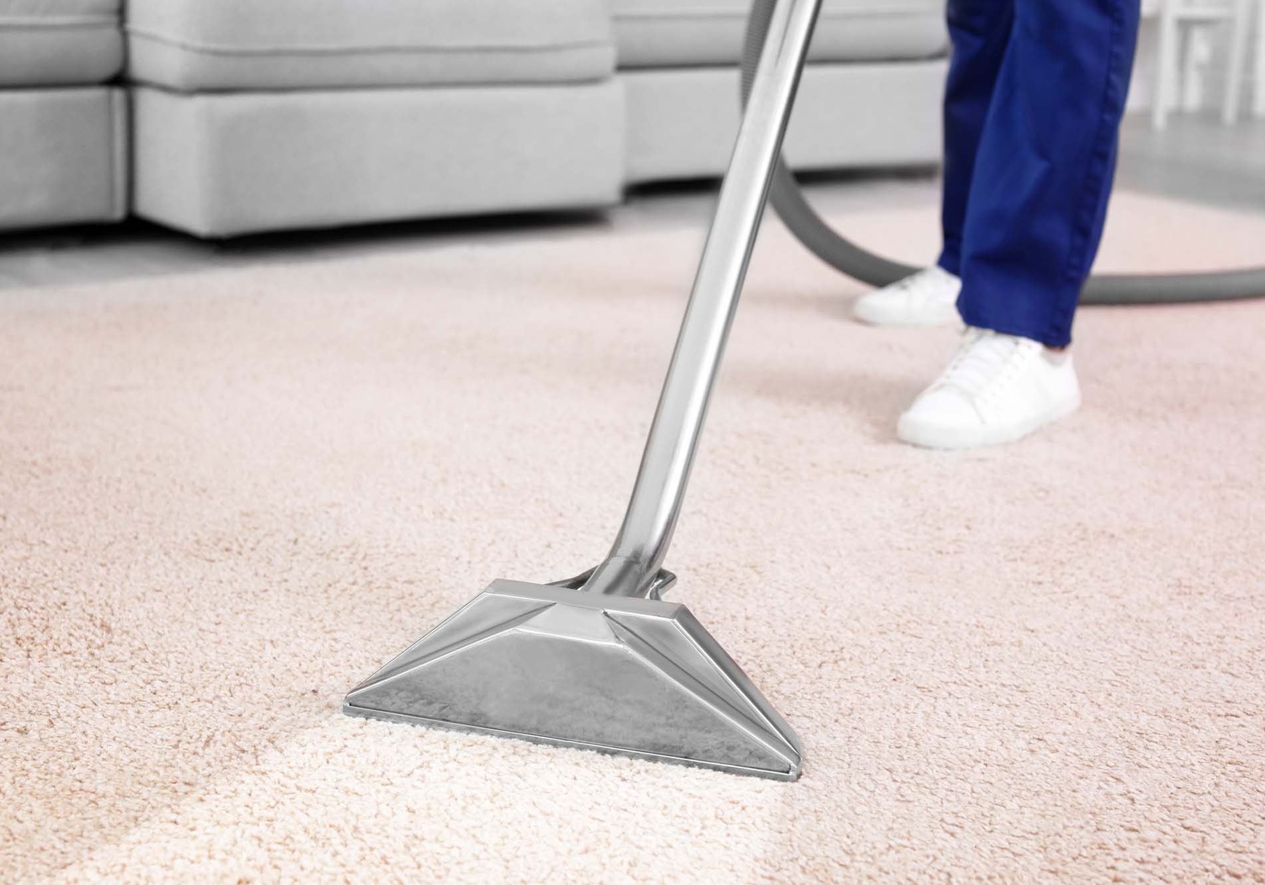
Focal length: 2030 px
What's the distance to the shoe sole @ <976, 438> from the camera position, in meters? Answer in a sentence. Relative to the camera, the shoe sole @ <976, 438> sits at a depth of 2.20 meters.
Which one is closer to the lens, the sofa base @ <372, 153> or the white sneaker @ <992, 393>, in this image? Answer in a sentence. In the comparison between the sofa base @ <372, 153> and the white sneaker @ <992, 393>, the closer to the camera is the white sneaker.
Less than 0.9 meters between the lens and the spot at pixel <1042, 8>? no
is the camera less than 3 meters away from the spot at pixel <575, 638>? yes
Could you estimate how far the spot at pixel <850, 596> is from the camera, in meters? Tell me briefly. The spot at pixel <850, 596> sits 1.79 meters from the camera.
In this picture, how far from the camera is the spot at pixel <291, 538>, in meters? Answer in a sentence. The camera sees the spot at pixel <291, 538> at a depth of 1.89 meters.
